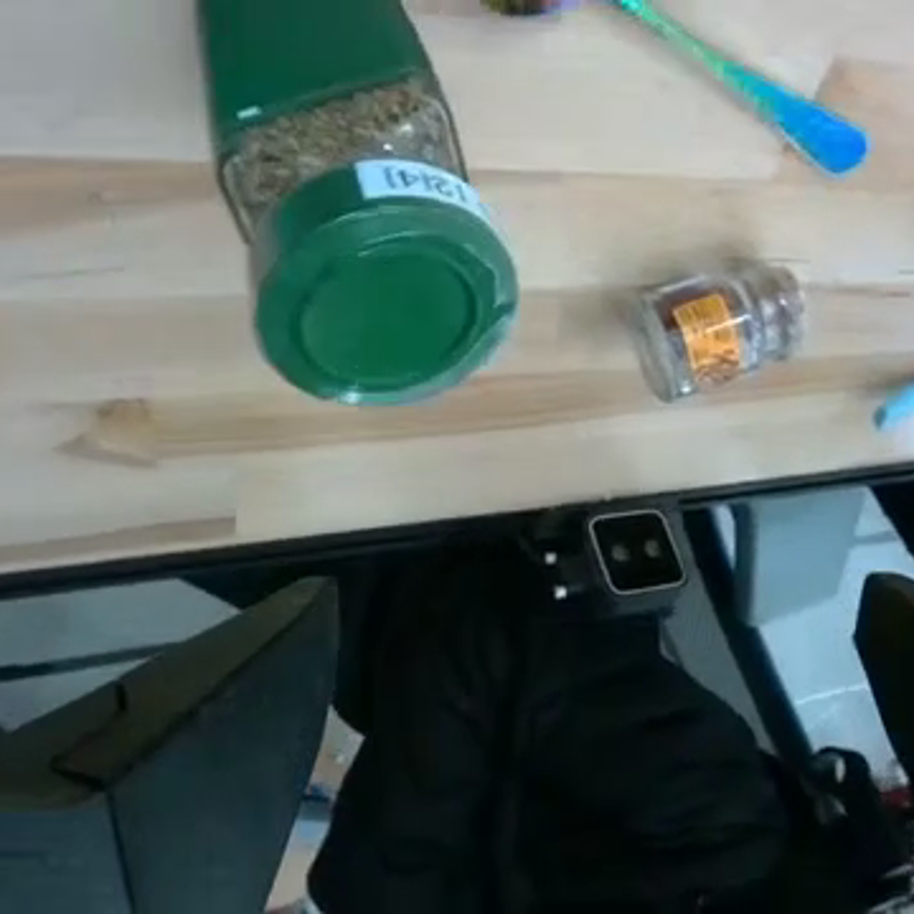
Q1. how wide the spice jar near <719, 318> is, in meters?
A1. I'd estimate 0.038 meters.

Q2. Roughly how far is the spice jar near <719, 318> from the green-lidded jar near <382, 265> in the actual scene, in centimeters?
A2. Roughly 18.2 centimeters in a straight line.

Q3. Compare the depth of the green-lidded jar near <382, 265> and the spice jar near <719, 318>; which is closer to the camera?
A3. The green-lidded jar is nearer the lens.

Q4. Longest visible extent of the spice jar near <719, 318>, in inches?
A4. About 2.4 inches, I think.

